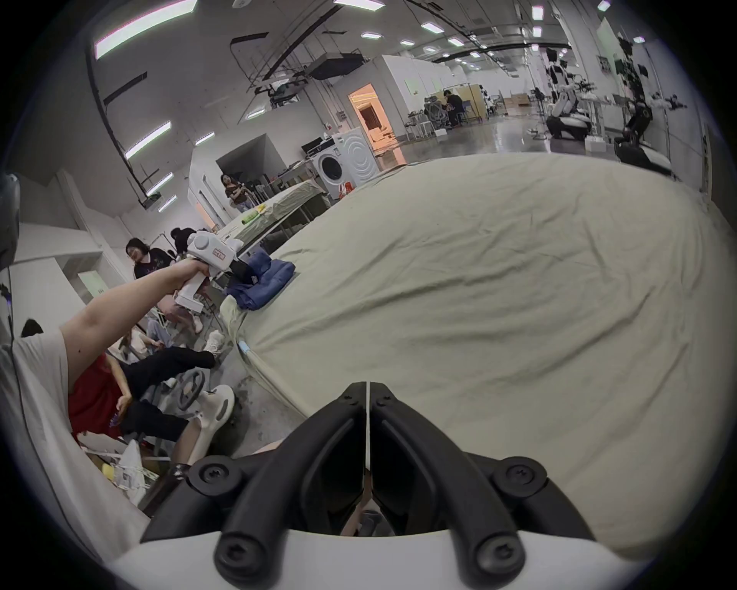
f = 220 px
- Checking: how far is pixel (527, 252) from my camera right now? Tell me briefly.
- 30.3 cm from the camera.
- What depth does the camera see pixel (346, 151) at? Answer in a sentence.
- Pixel (346, 151) sits about 237.3 cm away.
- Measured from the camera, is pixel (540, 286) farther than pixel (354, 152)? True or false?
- False
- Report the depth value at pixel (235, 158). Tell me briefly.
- Around 547.7 cm.
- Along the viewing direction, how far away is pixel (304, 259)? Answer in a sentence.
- Its depth is about 62.9 cm.
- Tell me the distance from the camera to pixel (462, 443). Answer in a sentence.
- The depth is 17.1 cm.
